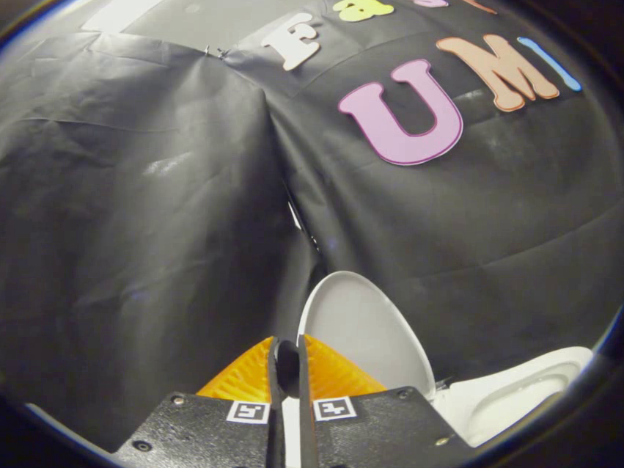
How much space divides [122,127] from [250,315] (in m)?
0.534

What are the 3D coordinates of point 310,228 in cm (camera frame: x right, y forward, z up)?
(-0.3, 55.6, 1.5)

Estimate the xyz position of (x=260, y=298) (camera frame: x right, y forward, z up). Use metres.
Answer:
(-0.088, 0.392, -0.131)

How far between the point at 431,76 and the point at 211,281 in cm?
73.1

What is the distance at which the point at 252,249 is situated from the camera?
41.9 centimetres

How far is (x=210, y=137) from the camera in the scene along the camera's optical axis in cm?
47.2

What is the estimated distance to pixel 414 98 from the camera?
0.454 m

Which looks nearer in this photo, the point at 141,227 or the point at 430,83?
the point at 141,227

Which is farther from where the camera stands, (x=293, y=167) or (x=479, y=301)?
(x=293, y=167)

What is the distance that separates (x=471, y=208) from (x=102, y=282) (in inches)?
27.68

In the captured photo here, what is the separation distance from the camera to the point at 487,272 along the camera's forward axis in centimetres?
41.2

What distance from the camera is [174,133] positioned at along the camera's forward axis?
424 millimetres

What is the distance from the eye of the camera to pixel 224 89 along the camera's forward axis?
0.588 metres

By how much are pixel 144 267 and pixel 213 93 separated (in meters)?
0.618

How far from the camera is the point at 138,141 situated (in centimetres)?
36.1

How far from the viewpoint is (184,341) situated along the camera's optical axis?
0.914ft
